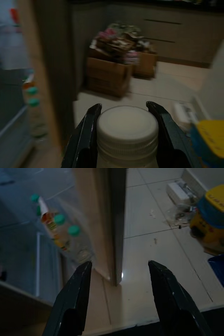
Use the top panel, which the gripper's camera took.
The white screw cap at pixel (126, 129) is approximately 0.031 meters in width.
